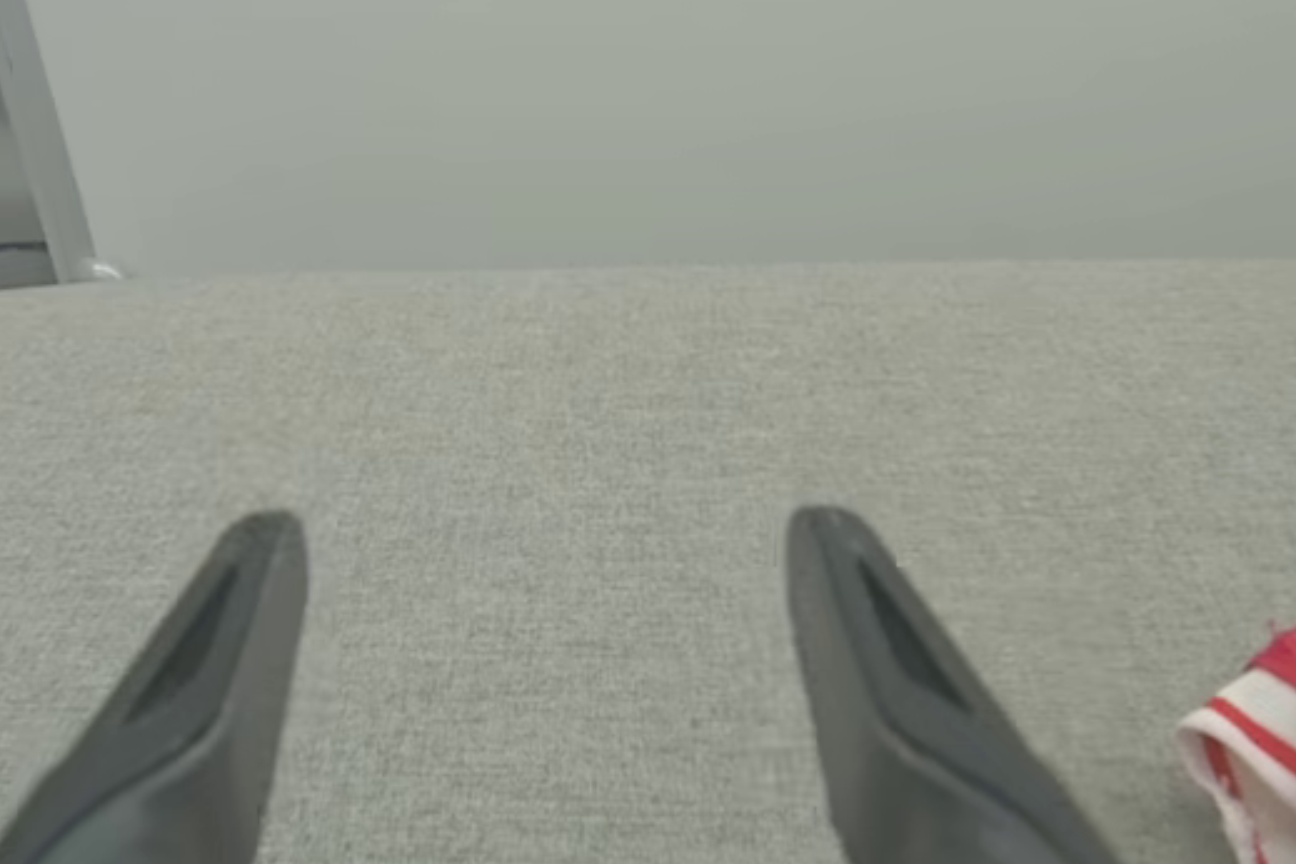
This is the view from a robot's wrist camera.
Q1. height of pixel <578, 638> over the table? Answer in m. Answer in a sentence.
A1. Relative to the table, the height of pixel <578, 638> is 0.000 meters.

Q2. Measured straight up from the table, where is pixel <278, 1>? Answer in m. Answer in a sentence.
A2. Measured up from the table, pixel <278, 1> is at 0.022 meters.

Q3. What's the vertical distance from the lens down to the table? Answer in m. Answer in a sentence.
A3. The lens's height over the table is 0.188 meters.

